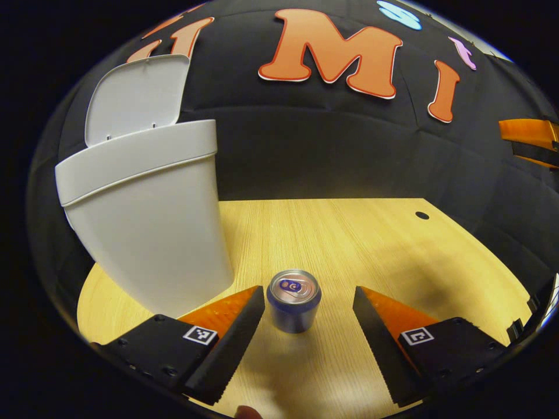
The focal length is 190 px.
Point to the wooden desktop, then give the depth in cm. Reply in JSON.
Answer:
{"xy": [343, 244], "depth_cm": 42.7}

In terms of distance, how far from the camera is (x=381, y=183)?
0.586 meters

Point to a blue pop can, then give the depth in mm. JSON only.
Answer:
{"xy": [294, 300], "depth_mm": 179}

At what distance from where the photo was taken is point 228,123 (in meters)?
0.421

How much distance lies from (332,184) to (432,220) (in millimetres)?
399

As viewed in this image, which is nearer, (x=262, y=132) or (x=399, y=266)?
(x=399, y=266)

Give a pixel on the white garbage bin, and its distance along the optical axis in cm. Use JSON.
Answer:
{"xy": [147, 206], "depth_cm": 16.6}

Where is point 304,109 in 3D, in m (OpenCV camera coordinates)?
(0.054, -0.290, 0.412)

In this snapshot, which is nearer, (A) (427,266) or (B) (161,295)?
(B) (161,295)

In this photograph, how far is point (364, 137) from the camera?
47.0 centimetres

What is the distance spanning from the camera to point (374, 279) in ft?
1.053

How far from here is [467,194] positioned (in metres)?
0.609

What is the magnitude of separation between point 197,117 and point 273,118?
0.200 metres

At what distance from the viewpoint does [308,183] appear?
57.0 cm

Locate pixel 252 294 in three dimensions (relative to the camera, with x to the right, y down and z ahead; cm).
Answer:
(-2.3, 7.4, 13.1)

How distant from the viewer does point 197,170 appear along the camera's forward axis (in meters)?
0.199

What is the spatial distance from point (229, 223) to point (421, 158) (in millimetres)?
696

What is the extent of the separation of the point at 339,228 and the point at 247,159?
1.090 ft

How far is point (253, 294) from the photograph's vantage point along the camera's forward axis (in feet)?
0.430

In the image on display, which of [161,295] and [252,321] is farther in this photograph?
[161,295]
